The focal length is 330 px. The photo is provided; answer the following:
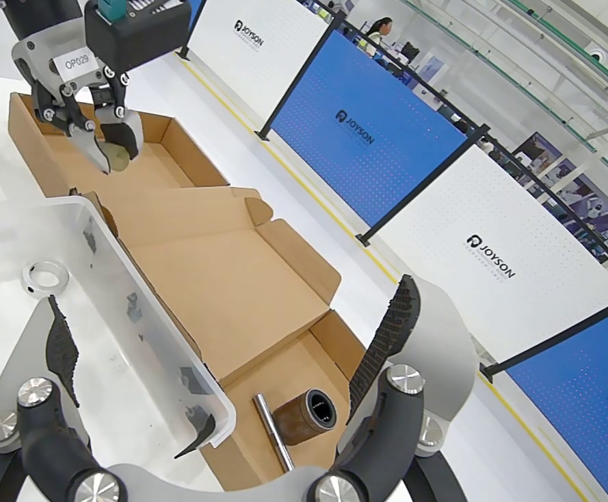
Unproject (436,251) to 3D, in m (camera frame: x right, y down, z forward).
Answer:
(0.974, 0.016, 2.792)

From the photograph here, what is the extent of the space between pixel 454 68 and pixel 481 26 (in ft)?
2.19

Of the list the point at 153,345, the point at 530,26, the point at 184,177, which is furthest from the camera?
the point at 530,26

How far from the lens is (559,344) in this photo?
2.55 m

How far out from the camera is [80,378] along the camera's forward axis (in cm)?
29.6

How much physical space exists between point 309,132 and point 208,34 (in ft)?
5.00

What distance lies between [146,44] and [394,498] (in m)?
0.61

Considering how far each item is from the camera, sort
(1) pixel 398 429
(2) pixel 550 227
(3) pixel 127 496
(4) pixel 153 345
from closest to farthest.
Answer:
(3) pixel 127 496
(1) pixel 398 429
(4) pixel 153 345
(2) pixel 550 227

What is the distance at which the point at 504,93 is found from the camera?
4.33 metres

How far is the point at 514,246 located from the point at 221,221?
8.403 feet

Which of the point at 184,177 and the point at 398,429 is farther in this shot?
the point at 184,177

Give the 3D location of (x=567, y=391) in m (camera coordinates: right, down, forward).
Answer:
(1.831, 0.980, 2.555)

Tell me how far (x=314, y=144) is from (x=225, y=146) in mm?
836

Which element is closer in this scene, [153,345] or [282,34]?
[153,345]

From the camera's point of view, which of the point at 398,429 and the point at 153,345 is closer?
the point at 398,429

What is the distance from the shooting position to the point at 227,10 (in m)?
3.16

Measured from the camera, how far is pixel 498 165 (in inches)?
100.42

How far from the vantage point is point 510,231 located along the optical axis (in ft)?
8.46

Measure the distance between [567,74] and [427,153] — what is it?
2.77m

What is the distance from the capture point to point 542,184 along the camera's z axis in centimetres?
269.7

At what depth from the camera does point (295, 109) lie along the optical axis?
302.7 cm

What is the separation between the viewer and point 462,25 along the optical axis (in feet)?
14.34

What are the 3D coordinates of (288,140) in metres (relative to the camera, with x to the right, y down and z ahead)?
(-0.188, -0.994, 3.111)
